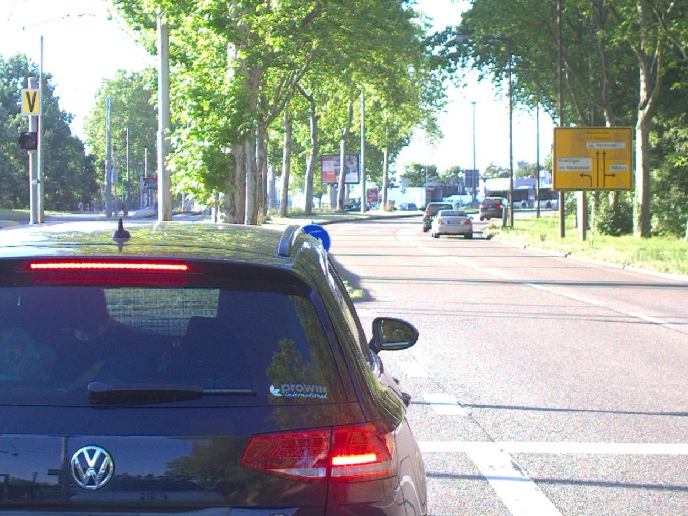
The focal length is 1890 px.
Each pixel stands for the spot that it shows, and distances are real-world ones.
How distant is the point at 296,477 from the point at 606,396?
35.1 ft

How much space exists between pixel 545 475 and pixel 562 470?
295 mm

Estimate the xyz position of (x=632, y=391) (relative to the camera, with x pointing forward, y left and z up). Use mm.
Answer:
(15745, -2388, -1100)

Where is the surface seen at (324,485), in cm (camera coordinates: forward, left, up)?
(477, 5, -57)

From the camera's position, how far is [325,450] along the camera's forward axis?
482 centimetres

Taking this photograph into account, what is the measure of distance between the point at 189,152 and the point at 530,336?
19650 millimetres

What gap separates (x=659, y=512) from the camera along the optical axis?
9.61m

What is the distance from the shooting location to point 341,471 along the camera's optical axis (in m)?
4.90

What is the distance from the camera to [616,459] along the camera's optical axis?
11503 millimetres

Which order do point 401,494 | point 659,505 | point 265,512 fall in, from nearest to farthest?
point 265,512 < point 401,494 < point 659,505

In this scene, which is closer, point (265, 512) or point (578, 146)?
point (265, 512)

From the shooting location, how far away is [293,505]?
4.74 metres

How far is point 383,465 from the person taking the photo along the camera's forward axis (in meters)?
4.93

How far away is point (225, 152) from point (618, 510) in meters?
31.5

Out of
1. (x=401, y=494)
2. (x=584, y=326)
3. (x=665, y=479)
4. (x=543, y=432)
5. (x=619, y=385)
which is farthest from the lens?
(x=584, y=326)

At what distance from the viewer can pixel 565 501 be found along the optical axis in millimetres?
9824

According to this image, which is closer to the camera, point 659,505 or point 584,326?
point 659,505

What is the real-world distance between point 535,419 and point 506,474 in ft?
9.06

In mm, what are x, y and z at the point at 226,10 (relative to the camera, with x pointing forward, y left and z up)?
(40719, 2553, 5331)

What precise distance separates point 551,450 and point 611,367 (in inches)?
255

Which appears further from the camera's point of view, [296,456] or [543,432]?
[543,432]

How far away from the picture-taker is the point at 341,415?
4.90 meters

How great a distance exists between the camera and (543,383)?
16279 mm
